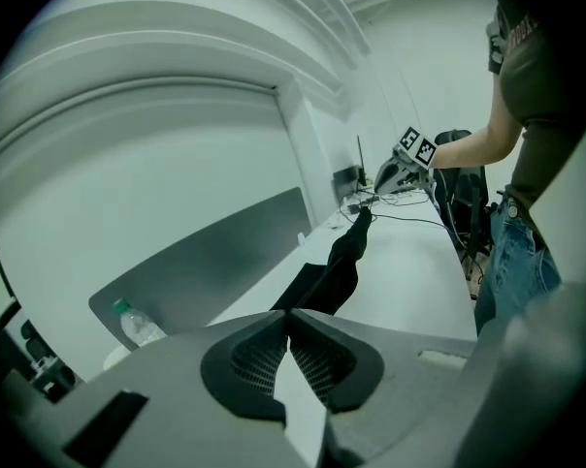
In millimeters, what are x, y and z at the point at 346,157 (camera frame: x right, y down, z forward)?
(558, -792, 1376)

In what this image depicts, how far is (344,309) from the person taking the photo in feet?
0.99

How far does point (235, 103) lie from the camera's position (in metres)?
0.65

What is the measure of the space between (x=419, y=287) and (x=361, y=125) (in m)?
1.93

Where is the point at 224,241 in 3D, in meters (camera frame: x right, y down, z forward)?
(-0.196, 0.022, 0.398)

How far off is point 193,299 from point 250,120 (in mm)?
957

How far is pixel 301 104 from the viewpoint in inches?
32.77

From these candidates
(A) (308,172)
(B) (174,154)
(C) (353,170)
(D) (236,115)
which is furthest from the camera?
(C) (353,170)

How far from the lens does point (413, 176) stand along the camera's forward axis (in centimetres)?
29.3

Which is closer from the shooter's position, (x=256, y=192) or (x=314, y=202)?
(x=256, y=192)

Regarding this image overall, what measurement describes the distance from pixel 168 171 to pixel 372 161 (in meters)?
1.98

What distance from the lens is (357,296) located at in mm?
324

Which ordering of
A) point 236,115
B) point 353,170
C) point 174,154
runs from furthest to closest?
point 353,170
point 236,115
point 174,154

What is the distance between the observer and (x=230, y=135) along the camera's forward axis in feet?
2.15

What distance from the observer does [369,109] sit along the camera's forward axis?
4.296ft

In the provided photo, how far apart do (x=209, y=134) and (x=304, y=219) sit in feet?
2.06

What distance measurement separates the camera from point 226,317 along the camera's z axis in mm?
374

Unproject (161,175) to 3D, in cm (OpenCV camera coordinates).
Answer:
(-51.8, -23.3, 44.0)

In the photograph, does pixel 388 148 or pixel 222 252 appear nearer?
pixel 222 252

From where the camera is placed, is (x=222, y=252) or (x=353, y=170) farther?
(x=353, y=170)

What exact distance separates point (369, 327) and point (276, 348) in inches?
2.51

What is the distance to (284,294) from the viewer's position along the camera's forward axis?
1.327 feet

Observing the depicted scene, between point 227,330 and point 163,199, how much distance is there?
0.64 m
